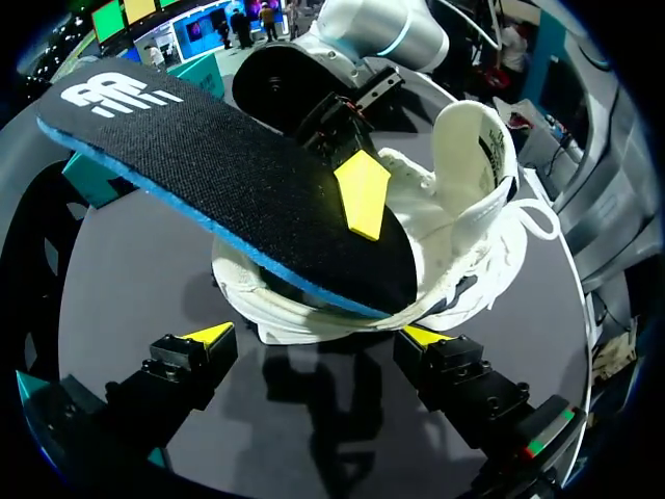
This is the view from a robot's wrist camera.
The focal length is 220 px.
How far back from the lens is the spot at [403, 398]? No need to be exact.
Along the camera's viewing axis, the spot at [403, 398] is 0.15 m out.
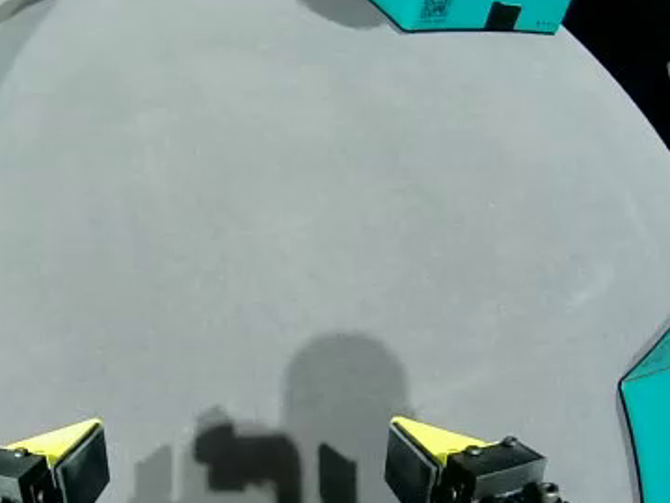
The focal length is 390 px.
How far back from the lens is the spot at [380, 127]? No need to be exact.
Along the camera's viewing axis, the spot at [380, 127] is 0.32 m out.
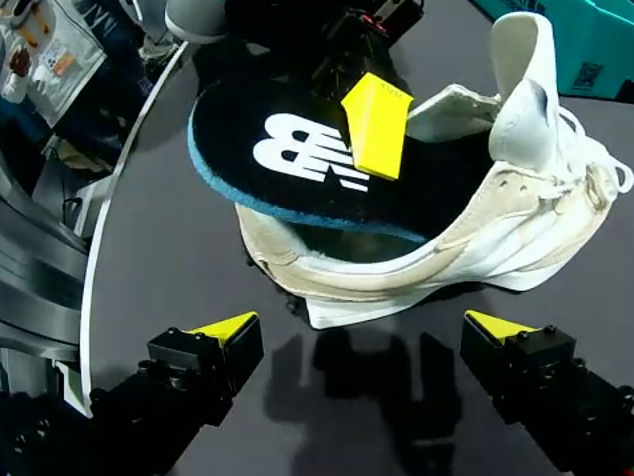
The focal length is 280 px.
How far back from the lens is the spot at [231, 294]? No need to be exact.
Along the camera's viewing axis, the spot at [231, 294] is 0.23 m out.
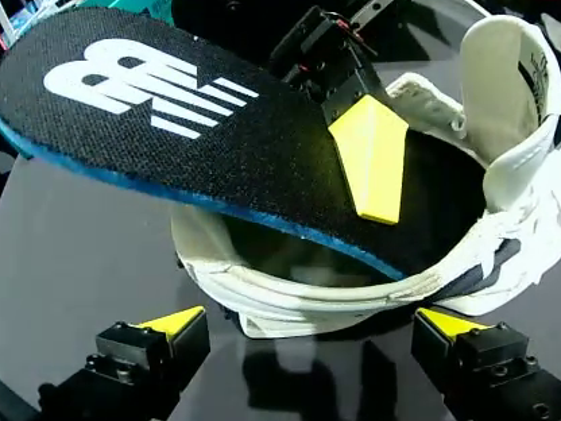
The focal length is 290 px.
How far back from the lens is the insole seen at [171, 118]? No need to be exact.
Along the camera's viewing axis, the insole seen at [171, 118] is 0.06 m out.
